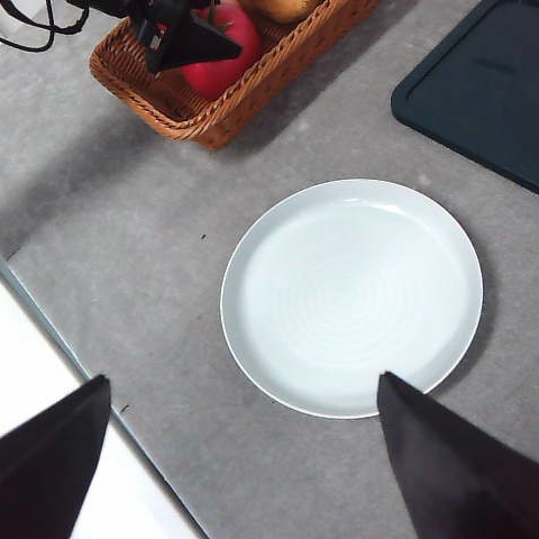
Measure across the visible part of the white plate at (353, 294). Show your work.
Real size ≈ 18.7 cm
Edges: (229, 350), (472, 244)
Size in pixels = √((472 - 229)² + (350 - 244)²) = 265 px
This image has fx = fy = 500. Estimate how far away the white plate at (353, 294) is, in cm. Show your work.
Distance from the camera = focal length × real size / size in pixels = 500 × 18.7 / 265 = 35.3 cm
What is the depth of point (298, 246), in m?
0.409
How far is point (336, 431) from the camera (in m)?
0.343
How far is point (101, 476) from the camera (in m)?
0.388
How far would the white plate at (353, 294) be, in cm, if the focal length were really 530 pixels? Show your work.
Distance from the camera = focal length × real size / size in pixels = 530 × 18.7 / 265 = 37.4 cm
